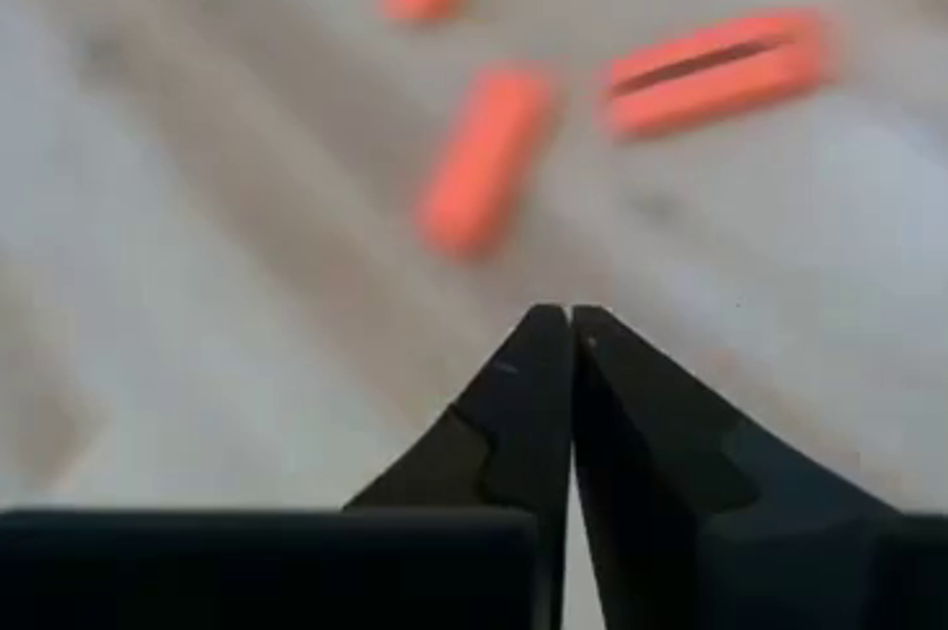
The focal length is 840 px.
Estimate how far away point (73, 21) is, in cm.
37.1
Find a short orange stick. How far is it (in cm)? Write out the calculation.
Pixel: (468, 202)
Endpoints: (446, 252), (527, 70)
Apparent size = sqrt((527 - 446)^2 + (252 - 70)^2) = 199 px
Physical size: about 6.1 cm
Distance from the camera = focal length * physical size / apparent size = 840 * 6.1 / 199 = 25.7 cm
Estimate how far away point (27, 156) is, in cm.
36.5
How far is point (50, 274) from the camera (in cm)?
34.1
